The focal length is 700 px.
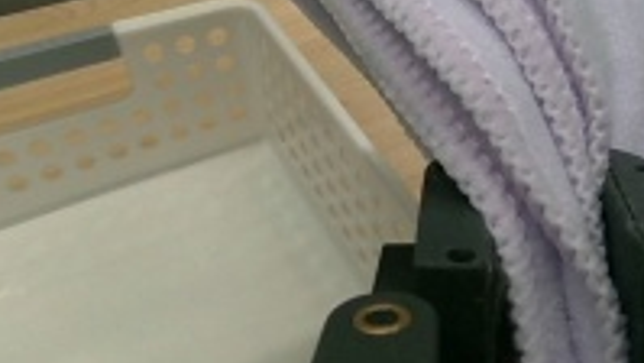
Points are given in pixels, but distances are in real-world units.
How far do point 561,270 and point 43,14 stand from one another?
0.484m

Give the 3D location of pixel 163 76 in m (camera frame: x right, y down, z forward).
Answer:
(-0.073, -0.050, 0.355)

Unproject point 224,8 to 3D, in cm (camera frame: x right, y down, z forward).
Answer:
(-4.4, -8.2, 34.5)

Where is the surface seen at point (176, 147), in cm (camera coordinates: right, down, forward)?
(-7.2, -1.7, 38.0)

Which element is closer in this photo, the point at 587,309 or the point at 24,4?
the point at 587,309

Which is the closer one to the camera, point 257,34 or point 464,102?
point 464,102

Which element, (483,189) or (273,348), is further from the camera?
(273,348)

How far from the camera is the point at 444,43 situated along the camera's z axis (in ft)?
0.282

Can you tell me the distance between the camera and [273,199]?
36.6cm

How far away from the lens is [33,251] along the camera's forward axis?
35.8cm

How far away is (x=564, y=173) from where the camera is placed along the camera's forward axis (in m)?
0.087

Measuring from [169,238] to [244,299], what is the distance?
5.4cm

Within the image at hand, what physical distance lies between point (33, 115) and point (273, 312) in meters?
0.204

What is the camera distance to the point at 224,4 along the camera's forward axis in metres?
0.347

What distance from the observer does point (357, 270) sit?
1.058ft

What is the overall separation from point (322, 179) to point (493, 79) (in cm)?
24.1

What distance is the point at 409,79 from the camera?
92 mm

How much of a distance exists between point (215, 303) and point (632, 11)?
0.250 metres

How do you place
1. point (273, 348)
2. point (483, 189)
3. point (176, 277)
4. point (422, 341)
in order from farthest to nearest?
point (176, 277) > point (273, 348) > point (483, 189) > point (422, 341)

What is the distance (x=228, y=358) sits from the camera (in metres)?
0.306

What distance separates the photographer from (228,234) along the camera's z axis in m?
0.353

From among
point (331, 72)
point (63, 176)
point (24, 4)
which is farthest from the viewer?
point (24, 4)

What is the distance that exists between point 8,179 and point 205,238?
0.301ft
